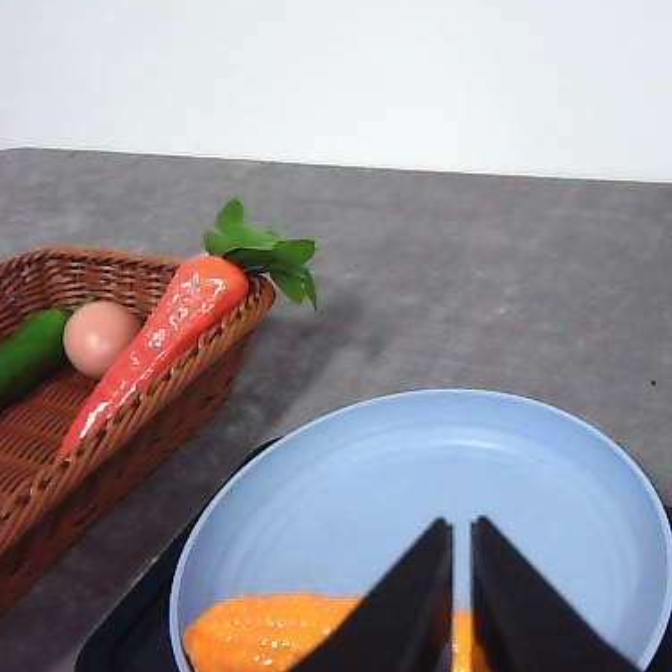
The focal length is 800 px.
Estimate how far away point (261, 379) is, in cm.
48.6
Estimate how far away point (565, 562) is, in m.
0.340
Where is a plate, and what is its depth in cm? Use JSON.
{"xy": [319, 515], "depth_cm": 37.5}
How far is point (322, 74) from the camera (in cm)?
73.3
